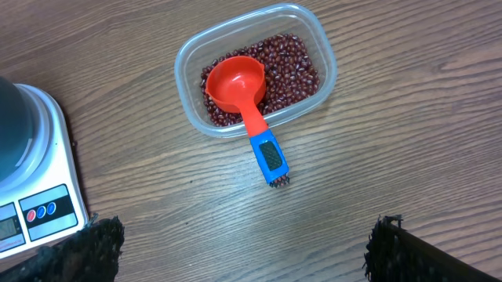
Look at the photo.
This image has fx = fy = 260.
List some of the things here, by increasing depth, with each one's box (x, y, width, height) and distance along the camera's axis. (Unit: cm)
- clear plastic container: [175, 4, 162, 133], 28.0 cm
- red measuring scoop: [206, 56, 83, 130], 29.9 cm
- white kitchen scale: [0, 84, 88, 175], 31.9 cm

